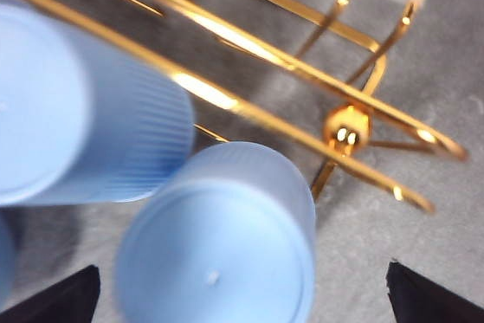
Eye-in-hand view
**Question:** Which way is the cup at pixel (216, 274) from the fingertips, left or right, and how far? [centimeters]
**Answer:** Maybe 0.9cm to the left.

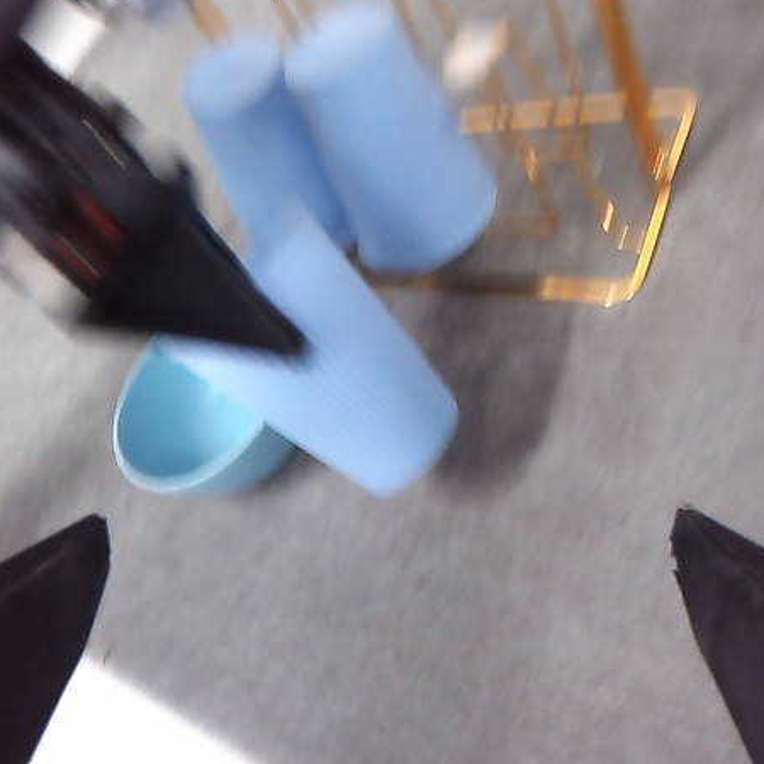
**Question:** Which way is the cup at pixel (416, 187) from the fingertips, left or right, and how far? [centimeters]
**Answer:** Maybe 1.2cm to the right.

